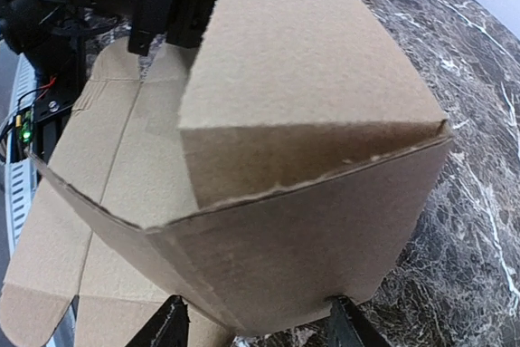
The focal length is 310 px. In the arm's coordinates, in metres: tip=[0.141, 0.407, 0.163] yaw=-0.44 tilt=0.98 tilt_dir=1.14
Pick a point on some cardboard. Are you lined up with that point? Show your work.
Cardboard: pixel (261, 187)
Spot straight below the gripper: (261, 317)
Offset right in the image ≈ 0.001 m
Offset up in the image ≈ 0.019 m
Image right, in the arm's axes = (cos(yaw), sin(yaw)) = (cos(-0.44), sin(-0.44)) = (0.905, -0.426)
Image up, in the arm's axes = (-sin(yaw), cos(yaw)) = (0.426, 0.905)
Move = offset right × image right + offset up × image up = 0.001 × (0.905, -0.426) + 0.019 × (0.426, 0.905) = (0.009, 0.017) m
New position = tip + move = (0.141, 0.407) + (0.009, 0.017) = (0.150, 0.424) m
Distance to move = √(0.009² + 0.017²) = 0.019 m
Lined up (within 0.02 m)? 0.019 < 0.02, so yes
